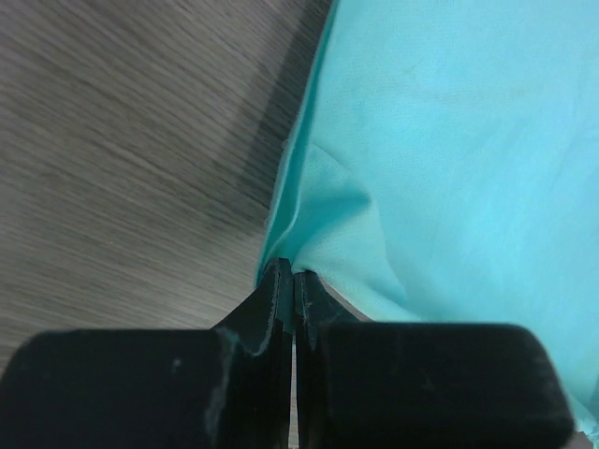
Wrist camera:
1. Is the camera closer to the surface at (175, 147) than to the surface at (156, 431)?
No.
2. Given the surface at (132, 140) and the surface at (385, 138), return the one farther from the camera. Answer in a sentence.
It's the surface at (385, 138).
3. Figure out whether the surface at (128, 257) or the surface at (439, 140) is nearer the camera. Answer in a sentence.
The surface at (128, 257) is in front.
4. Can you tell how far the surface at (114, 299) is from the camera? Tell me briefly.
Depth: 165 millimetres.
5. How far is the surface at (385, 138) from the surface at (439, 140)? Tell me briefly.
35 millimetres or so.
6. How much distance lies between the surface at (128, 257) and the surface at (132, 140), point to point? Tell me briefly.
~51 millimetres
